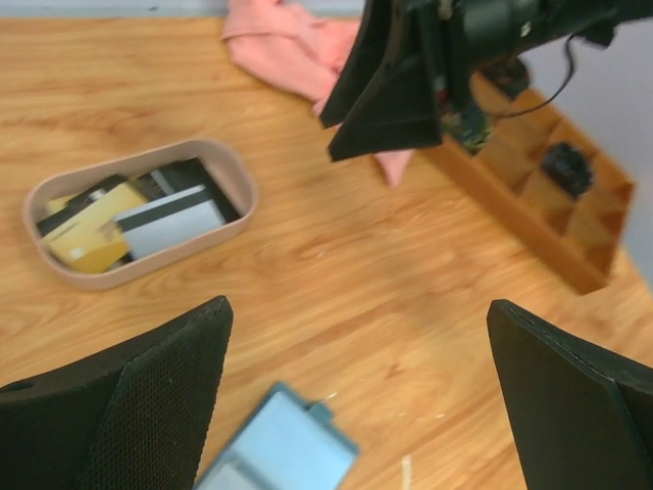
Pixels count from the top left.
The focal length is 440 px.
How far away from the viewer does the spot at <204, 313> sit? Measure in meters. Tell me briefly. It's 0.128 metres away.
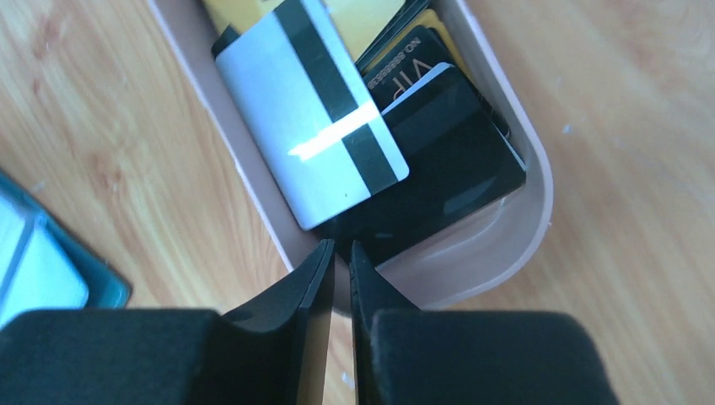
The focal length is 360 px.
How far away from the viewer does the spot at <370, 132> sit? Measure in meters. Tell me briefly. It's 0.141 metres away.
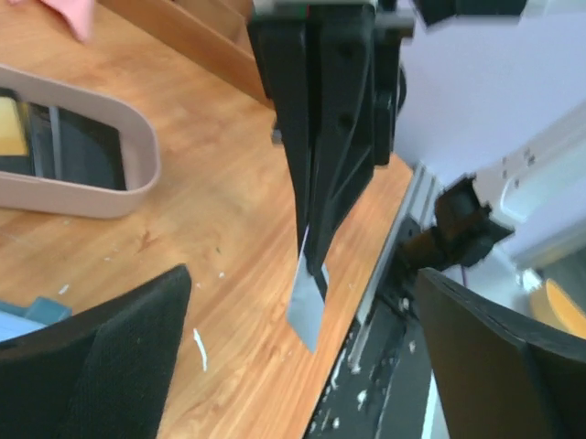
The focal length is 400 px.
How far away from the viewer does the spot at <42, 339> sit? Measure in meters. Tell me briefly. It's 0.080 metres away.
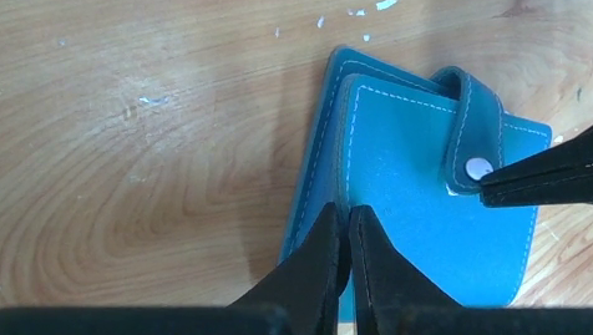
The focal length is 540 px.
How far away from the viewer does the spot at <6, 132> sit? Measure in meters. Tell me briefly. It's 0.115 metres away.
